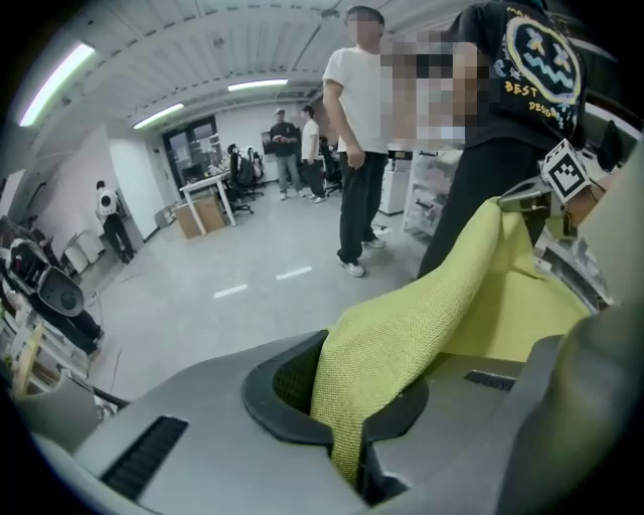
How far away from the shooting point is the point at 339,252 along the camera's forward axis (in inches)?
46.00

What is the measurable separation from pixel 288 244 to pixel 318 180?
1.571 metres

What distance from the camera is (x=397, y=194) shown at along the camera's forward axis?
1.775 metres

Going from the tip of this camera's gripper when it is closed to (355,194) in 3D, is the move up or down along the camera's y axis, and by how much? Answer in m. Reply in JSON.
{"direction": "up", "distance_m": 0.418}

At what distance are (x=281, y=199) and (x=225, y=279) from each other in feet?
7.028

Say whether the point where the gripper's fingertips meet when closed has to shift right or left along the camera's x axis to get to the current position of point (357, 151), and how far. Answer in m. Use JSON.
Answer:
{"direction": "right", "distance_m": 0.140}

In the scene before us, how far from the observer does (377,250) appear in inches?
53.75

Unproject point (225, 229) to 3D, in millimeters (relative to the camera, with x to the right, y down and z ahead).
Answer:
(-1452, -394, 1968)

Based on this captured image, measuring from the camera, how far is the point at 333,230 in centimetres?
170.2

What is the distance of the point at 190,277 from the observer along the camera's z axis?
1.202 metres

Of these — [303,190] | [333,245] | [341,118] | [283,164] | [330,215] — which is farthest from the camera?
[303,190]

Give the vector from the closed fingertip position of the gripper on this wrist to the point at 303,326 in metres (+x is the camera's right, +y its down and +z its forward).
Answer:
(-0.137, 0.348, 0.718)

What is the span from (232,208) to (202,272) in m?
1.474

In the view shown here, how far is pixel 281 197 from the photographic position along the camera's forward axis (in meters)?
2.845

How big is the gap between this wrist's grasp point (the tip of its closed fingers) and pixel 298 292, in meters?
0.966

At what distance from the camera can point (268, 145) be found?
12.301 feet

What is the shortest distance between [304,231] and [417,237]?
126.7 cm

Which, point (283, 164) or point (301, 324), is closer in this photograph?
point (301, 324)

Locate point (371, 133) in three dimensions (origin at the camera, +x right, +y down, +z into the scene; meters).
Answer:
(0.250, -0.676, 0.678)

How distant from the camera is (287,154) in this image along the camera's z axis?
2.363 metres

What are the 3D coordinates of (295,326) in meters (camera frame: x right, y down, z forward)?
(-0.177, 0.405, 0.831)

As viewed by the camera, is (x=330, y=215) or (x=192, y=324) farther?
(x=330, y=215)

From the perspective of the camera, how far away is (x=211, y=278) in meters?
1.178

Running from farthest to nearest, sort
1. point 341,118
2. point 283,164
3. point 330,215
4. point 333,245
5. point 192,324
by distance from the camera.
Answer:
1. point 283,164
2. point 330,215
3. point 333,245
4. point 192,324
5. point 341,118

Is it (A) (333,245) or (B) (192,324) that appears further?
(A) (333,245)

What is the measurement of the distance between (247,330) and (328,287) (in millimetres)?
600

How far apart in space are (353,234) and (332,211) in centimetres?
129.6
